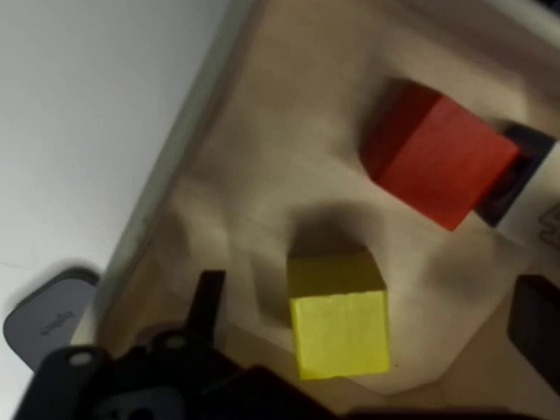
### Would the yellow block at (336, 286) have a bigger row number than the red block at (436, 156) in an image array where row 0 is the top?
Yes

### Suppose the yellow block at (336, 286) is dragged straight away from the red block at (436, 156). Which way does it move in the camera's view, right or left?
Left

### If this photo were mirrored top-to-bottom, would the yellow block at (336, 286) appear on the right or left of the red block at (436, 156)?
Left

